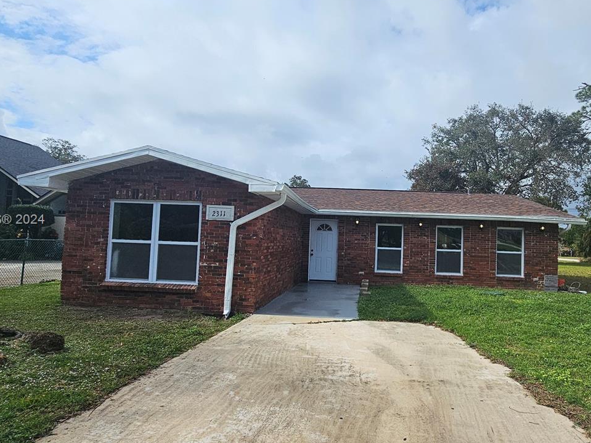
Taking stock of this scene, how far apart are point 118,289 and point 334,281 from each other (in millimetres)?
6412

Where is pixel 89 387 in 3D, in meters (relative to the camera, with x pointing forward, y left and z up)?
(4.23, 1.88, -1.54)

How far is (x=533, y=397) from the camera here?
4.01 metres

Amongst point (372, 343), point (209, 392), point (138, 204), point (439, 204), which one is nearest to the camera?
point (209, 392)

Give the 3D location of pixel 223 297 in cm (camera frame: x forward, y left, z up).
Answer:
(805, 127, -139)

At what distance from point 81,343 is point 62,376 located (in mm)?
1374

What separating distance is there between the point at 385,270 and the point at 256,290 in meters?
5.74

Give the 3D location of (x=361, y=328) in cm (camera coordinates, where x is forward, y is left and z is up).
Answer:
(700, -111, -176)

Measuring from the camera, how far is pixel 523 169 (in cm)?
3181

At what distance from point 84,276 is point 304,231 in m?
6.20

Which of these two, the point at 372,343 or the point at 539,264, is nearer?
the point at 372,343

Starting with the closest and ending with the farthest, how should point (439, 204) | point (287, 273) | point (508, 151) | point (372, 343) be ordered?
point (372, 343)
point (287, 273)
point (439, 204)
point (508, 151)

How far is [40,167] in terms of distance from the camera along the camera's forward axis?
2632 centimetres

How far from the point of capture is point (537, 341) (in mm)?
6018

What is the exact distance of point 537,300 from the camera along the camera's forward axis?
371 inches

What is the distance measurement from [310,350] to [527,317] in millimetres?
4489

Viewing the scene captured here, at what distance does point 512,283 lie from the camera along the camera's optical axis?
12074 millimetres

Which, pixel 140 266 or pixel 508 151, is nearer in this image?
pixel 140 266

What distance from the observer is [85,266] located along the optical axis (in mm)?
8567

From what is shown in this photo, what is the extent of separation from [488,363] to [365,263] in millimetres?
7614

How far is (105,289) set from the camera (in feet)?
27.8

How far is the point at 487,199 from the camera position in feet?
46.7

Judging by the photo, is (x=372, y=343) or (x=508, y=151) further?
(x=508, y=151)
